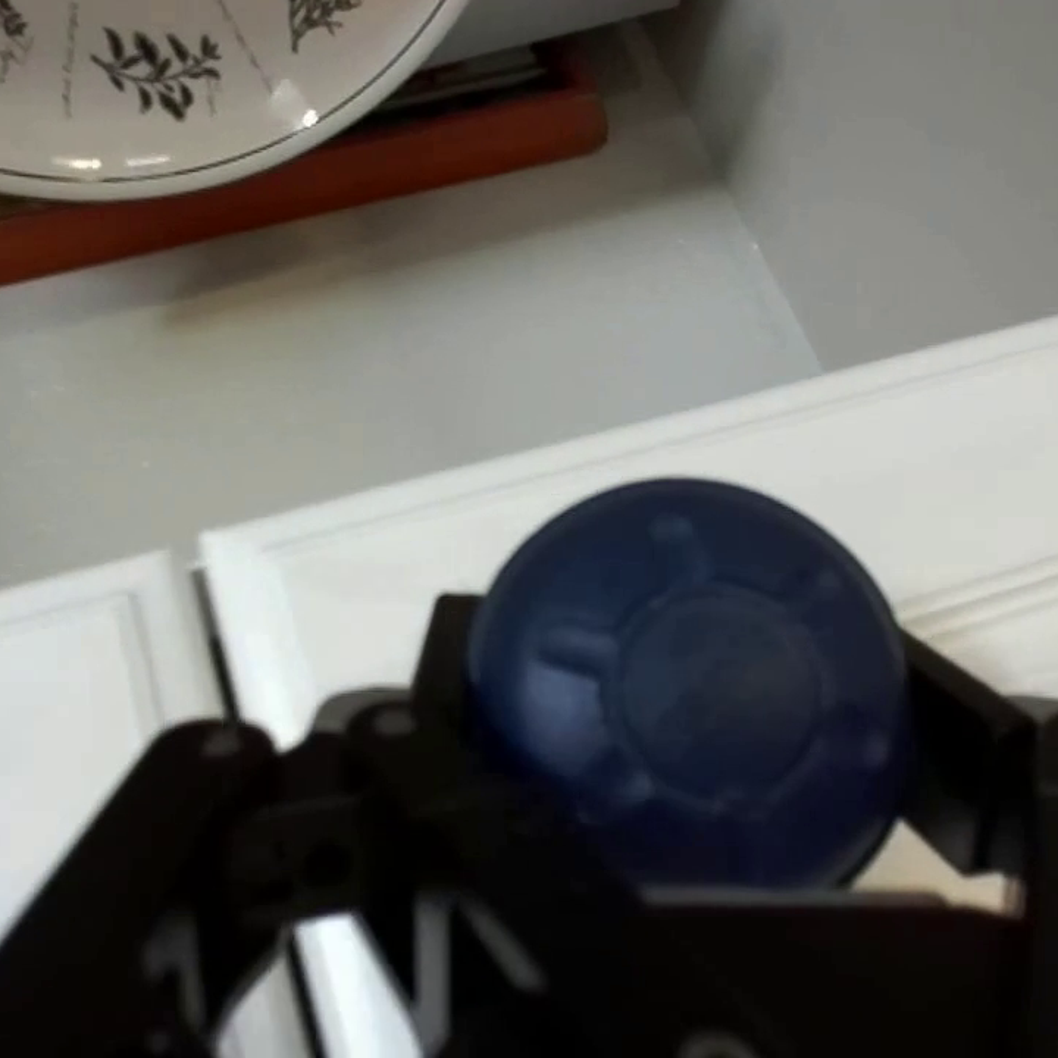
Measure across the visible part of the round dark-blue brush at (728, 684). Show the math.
Physical size ≈ 5.4 cm
Edges: (467, 668), (908, 696)
Size in the image = √((908 - 467)² + (696 - 668)²) = 442 px
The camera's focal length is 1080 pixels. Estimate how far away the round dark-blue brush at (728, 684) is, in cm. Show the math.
Distance from the camera = focal length · physical size / size in the image = 1080 · 5.4 / 442 = 13.2 cm
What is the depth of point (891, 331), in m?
0.581
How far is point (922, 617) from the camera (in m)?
0.222
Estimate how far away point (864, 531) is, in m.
0.230
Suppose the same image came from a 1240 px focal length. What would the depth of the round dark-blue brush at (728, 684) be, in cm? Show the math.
Distance from the camera = focal length · physical size / size in the image = 1240 · 5.4 / 442 = 15.1 cm
